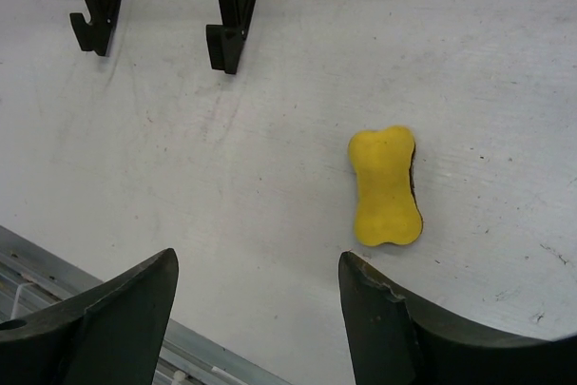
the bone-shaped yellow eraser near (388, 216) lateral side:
Right
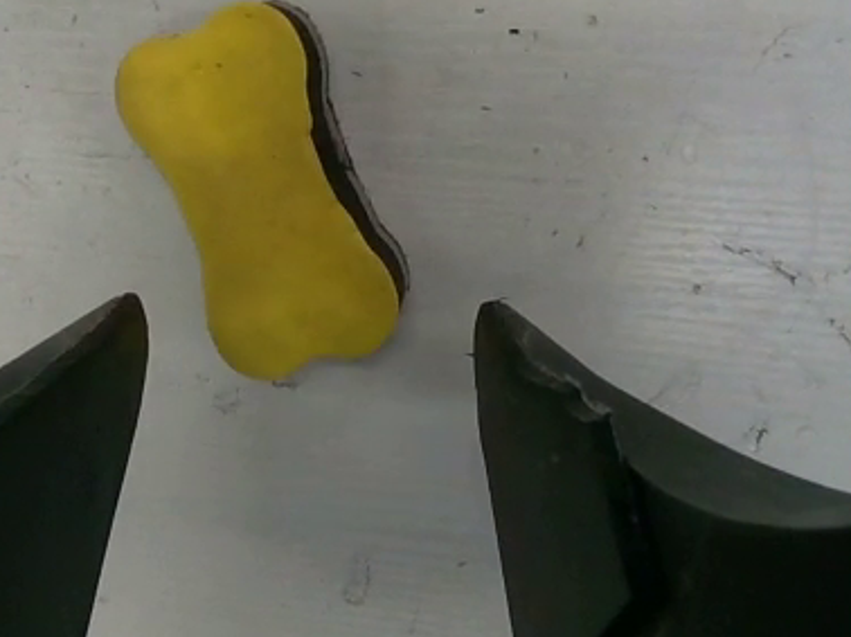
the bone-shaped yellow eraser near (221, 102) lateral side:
Left
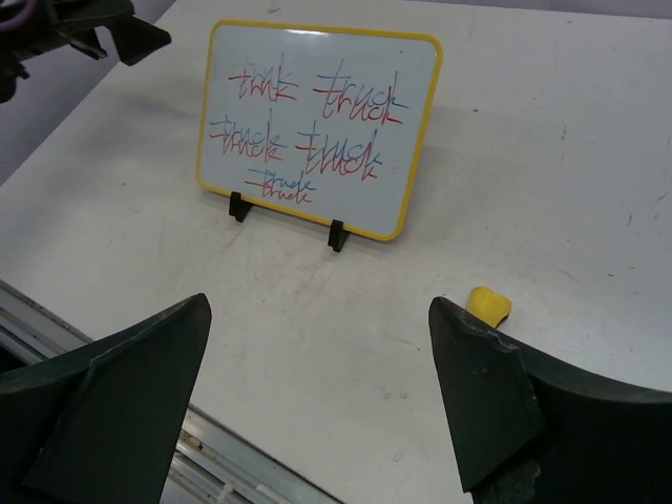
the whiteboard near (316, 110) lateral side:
Left
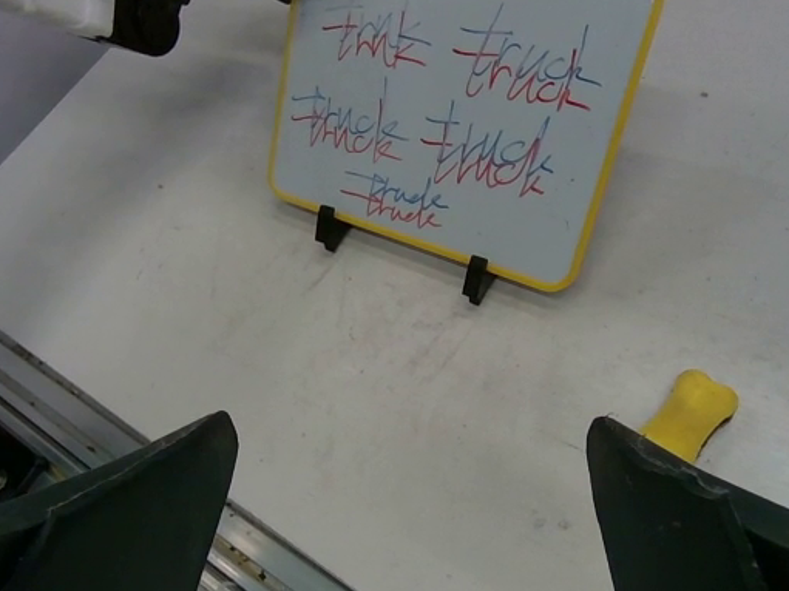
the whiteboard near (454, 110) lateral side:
Right
